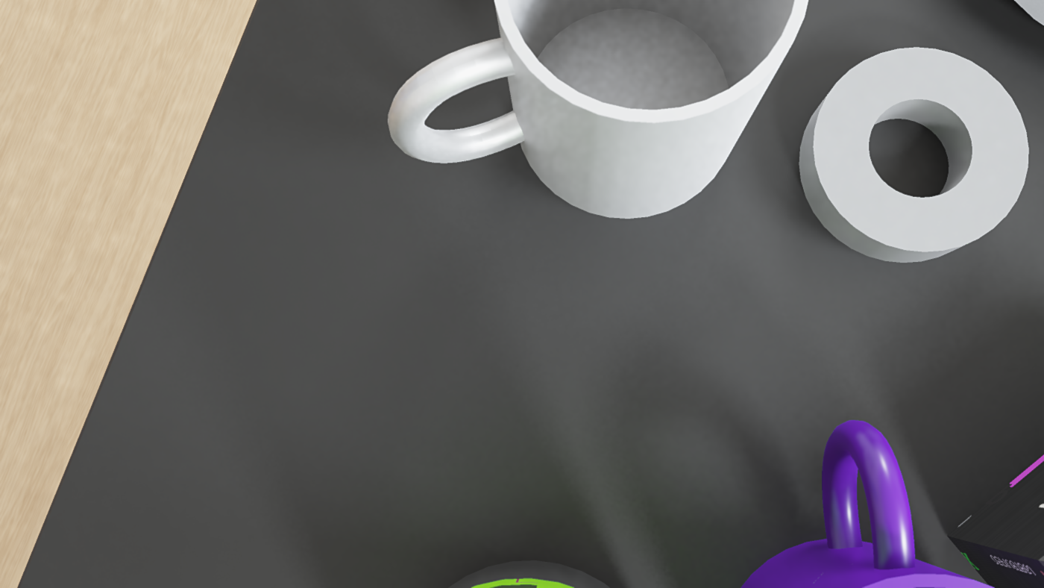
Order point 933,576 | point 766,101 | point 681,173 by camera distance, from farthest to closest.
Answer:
point 766,101 → point 681,173 → point 933,576

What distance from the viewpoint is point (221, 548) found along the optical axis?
1.027ft

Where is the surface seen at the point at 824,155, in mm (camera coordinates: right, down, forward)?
(95, -44, 303)

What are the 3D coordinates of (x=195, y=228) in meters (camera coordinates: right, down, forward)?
(-0.112, -0.022, 0.329)

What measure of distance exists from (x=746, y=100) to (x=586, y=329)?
0.109 metres

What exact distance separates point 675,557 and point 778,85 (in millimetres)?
161

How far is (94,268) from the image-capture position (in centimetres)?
111.7

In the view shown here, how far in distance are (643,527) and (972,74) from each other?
0.583 ft

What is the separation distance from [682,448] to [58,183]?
1.033 m

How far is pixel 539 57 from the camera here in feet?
1.076

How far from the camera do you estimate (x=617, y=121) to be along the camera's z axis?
0.225 meters

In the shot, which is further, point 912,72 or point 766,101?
point 766,101

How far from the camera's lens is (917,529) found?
30.4 centimetres

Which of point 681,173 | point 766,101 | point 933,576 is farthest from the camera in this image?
point 766,101

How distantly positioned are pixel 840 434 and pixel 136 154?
1.046 m

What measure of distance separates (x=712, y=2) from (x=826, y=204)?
7.3cm

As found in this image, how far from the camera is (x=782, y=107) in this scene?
0.325 metres

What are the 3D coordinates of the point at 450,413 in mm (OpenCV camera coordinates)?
(-23, 39, 316)

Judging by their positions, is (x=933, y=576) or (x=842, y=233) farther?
(x=842, y=233)

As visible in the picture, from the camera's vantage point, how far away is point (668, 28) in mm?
327

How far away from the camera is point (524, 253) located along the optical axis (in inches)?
12.69

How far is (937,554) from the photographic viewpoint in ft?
0.991
